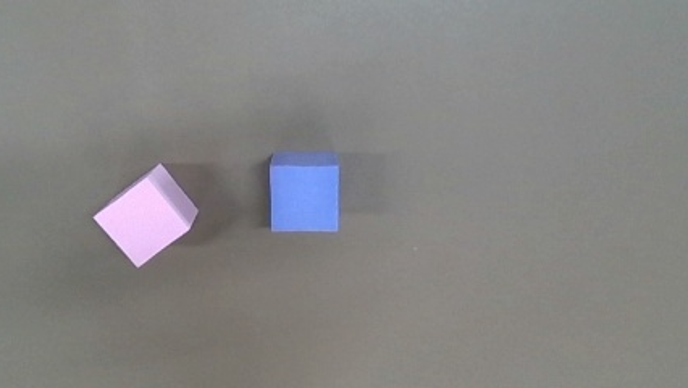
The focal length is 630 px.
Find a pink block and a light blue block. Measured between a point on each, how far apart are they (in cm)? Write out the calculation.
Pink block: pixel (152, 212), depth ~ 54.3 cm
Light blue block: pixel (304, 180), depth ~ 54.4 cm
Offset across the image ~ 13.5 cm
Depth offset = 54.4 - 54.3 = 0.1 cm
Total distance = sqrt(offset across the image**2 + depth offset**2) = sqrt(13.5**2 + 0.1**2) = 13.5 cm
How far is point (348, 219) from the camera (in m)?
0.615
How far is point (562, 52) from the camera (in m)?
0.580
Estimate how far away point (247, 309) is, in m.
0.635
